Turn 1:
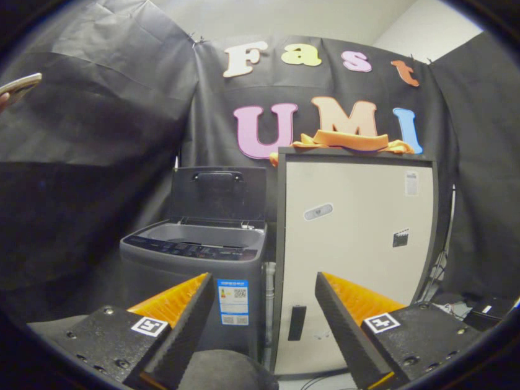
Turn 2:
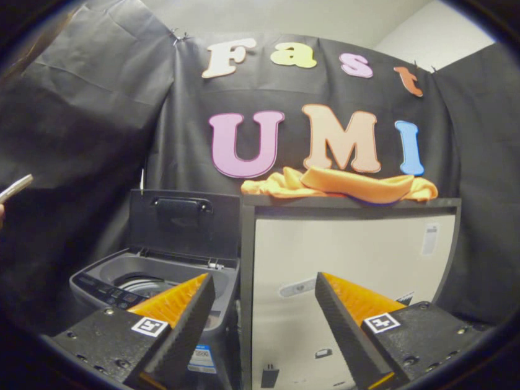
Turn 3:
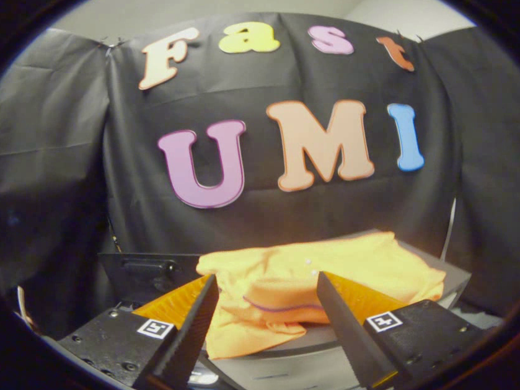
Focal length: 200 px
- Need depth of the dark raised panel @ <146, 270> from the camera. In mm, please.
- 414 mm
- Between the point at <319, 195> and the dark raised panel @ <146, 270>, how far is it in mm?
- 558 mm
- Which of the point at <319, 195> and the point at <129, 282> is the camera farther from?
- the point at <319, 195>
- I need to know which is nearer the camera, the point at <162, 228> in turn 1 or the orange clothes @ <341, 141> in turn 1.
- the orange clothes @ <341, 141> in turn 1
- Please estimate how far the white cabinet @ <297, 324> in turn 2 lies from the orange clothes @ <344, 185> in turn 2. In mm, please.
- 223 mm
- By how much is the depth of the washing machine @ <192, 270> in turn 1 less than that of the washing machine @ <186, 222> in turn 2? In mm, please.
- 157 mm
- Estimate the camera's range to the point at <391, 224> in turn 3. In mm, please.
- 649 mm
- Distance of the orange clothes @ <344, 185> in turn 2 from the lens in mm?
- 210 mm
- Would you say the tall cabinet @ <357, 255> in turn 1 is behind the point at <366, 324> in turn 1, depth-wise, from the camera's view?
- yep
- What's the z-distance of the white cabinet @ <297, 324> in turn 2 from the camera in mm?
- 227 mm
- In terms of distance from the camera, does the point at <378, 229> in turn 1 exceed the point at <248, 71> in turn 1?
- nope
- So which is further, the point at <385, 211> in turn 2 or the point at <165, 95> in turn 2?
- the point at <165, 95> in turn 2
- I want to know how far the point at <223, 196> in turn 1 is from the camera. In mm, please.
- 683 mm
